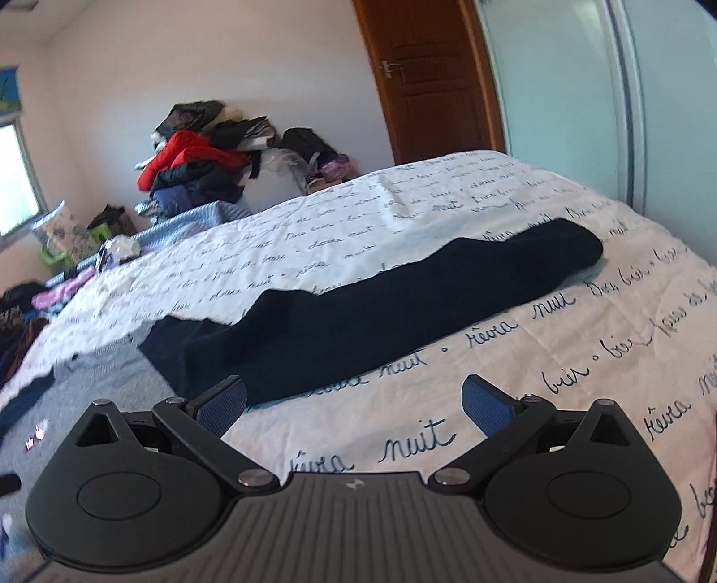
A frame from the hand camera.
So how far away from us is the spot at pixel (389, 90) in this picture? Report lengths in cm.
203.8 cm
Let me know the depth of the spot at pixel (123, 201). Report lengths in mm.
2323 mm
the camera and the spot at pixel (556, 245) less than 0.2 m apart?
No
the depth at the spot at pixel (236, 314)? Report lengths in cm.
34.9 cm
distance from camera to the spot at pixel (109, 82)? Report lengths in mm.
1749 mm
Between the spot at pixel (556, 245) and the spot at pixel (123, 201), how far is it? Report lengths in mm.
3133 mm
